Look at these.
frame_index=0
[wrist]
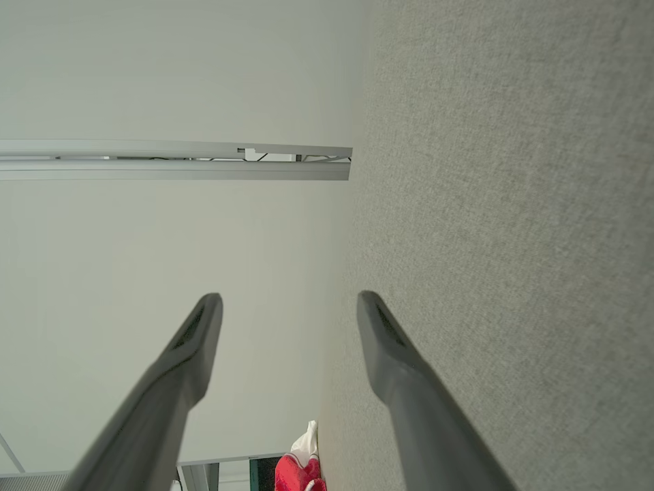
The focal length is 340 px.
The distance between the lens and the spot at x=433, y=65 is 22.6 centimetres.
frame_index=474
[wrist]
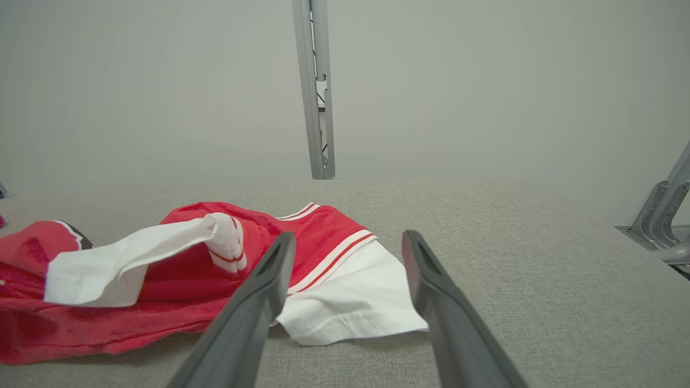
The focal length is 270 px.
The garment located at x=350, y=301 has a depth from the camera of 18.2 centimetres.
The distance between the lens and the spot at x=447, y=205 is 36.0 centimetres.
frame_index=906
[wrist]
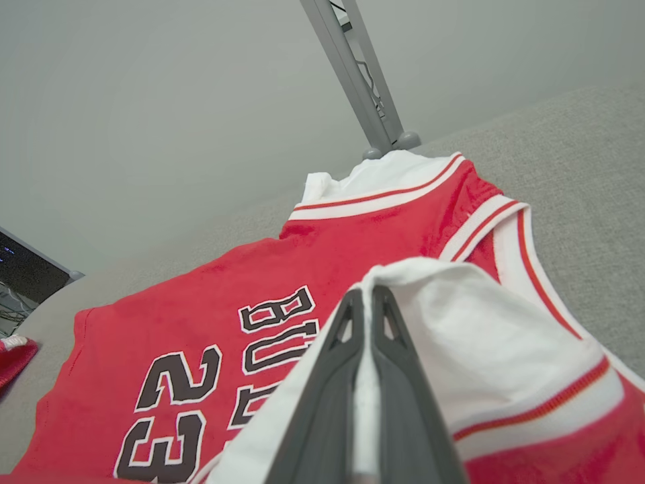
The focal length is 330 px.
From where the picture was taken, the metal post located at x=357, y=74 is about 56.2 centimetres away.
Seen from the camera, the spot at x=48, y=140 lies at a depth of 75.1 centimetres.
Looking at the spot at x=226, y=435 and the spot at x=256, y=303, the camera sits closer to the spot at x=226, y=435.
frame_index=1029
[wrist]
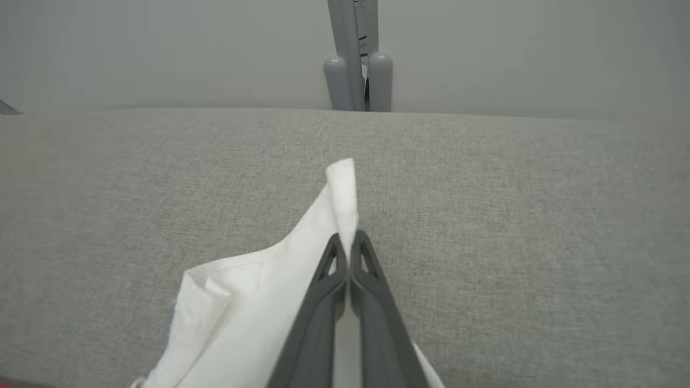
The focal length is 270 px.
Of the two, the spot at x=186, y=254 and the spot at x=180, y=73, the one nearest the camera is the spot at x=186, y=254.
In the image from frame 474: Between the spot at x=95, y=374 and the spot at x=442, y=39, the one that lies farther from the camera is the spot at x=442, y=39.
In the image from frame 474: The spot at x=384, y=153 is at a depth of 72.8 centimetres.
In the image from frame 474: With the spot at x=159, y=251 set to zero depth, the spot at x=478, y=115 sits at 51.4 centimetres.
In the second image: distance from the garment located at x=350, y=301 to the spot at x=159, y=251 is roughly 12.2 centimetres
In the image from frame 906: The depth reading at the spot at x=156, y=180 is 77.3 centimetres.
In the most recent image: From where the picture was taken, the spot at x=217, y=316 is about 13.1 centimetres away.
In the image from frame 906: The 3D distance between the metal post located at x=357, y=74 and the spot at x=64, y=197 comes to 74.8 centimetres.
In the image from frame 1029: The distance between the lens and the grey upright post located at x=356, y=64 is 42.8 centimetres.
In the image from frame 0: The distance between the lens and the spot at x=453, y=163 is 20.0 centimetres.
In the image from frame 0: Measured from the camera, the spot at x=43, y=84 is 48.1 centimetres away.
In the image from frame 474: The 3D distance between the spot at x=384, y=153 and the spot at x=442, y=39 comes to 29.0 centimetres.
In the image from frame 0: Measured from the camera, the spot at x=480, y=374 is 17.2 centimetres away.
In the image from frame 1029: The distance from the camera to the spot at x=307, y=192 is 17.3 centimetres.
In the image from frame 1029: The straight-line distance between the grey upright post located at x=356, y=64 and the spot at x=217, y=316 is 42.7 centimetres.
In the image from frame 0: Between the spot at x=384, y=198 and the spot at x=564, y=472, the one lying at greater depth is the spot at x=384, y=198.
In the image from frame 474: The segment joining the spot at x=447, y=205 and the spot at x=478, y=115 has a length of 43.8 centimetres.
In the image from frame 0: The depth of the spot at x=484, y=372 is 17.0 centimetres.
